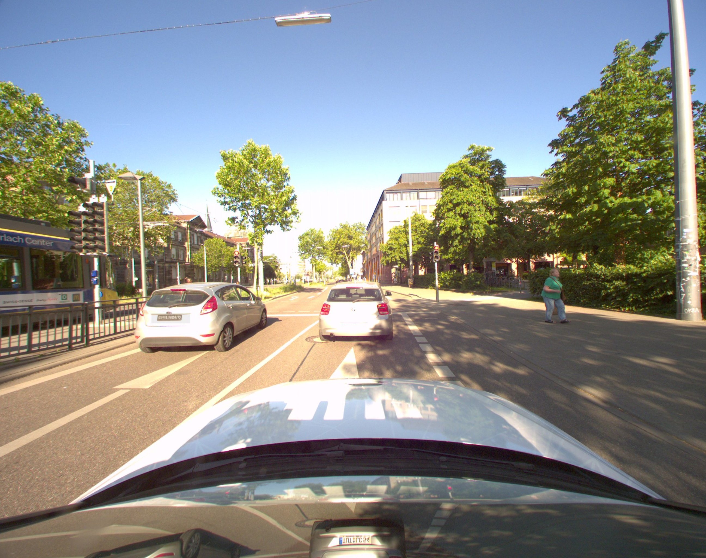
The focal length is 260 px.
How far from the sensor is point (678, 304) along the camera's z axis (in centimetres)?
721

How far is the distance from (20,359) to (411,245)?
3287 centimetres

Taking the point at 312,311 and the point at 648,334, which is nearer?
the point at 648,334

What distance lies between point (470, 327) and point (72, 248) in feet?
44.7

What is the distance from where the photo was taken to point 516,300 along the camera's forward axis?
13593 millimetres

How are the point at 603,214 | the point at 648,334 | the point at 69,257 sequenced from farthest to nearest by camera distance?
1. the point at 603,214
2. the point at 69,257
3. the point at 648,334

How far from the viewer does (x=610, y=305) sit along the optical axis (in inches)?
380

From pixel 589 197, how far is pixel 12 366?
1605cm

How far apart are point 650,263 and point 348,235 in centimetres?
7211

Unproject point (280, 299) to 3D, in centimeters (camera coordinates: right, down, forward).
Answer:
(-600, 163, 2033)

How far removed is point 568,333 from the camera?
6.27 metres

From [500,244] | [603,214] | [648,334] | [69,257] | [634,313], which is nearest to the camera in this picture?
[648,334]

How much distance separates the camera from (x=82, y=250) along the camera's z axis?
8396 millimetres

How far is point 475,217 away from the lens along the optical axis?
20.4 metres

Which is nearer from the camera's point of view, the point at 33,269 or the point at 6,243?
the point at 6,243

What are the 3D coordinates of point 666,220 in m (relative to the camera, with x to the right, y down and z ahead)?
(9.82, -1.81, 8.42)

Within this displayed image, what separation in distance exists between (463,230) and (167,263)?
6323 centimetres

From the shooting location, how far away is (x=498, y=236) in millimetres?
20495

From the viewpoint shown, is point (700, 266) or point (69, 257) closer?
point (700, 266)

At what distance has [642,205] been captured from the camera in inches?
345

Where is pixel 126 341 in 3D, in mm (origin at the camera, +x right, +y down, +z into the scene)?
(-5438, 1490, 6204)

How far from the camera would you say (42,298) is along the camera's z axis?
27.0ft

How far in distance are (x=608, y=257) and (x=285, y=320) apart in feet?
43.6
